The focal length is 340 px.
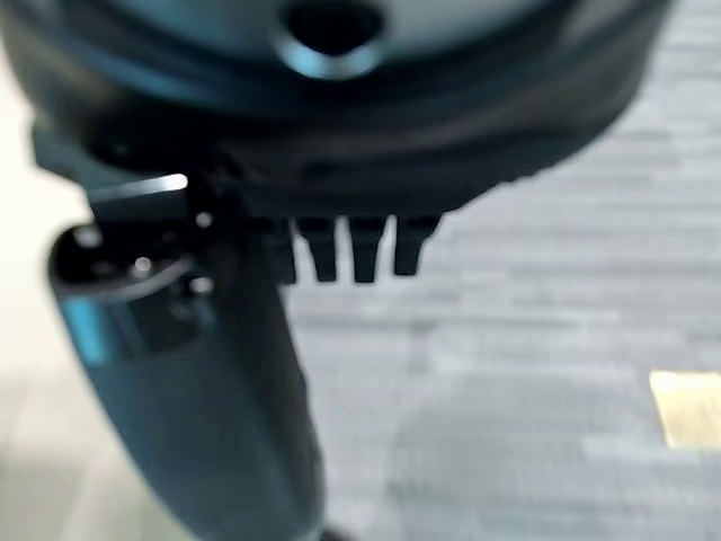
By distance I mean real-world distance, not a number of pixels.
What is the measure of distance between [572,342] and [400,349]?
0.989 ft

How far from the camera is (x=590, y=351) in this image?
589 mm

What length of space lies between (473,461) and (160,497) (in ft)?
1.92

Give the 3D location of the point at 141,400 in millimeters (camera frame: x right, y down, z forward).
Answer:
(-41, 22, 64)

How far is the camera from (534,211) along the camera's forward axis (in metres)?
0.70

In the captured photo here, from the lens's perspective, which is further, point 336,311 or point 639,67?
point 336,311

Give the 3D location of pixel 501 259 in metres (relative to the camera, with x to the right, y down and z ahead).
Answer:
(0.281, -0.044, 0.674)

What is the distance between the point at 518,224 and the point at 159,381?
0.74 meters

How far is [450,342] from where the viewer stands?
634 mm

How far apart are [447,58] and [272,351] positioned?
63 mm

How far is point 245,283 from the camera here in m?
0.07

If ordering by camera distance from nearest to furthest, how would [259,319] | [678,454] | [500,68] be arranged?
[500,68], [259,319], [678,454]

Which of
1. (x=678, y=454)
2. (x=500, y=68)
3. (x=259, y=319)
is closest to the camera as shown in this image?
(x=500, y=68)

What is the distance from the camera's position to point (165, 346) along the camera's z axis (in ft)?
0.20

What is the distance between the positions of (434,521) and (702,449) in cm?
42.6

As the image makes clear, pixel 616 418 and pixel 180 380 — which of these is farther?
pixel 616 418

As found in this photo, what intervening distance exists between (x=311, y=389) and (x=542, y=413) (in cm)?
40.5

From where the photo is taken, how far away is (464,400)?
59.3 centimetres

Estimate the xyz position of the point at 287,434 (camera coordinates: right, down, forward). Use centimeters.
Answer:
(-1.8, 3.7, 8.3)

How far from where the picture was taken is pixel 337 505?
568 millimetres

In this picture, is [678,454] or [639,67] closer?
[639,67]

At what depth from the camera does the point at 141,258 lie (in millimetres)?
62

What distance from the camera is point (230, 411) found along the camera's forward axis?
0.232 ft
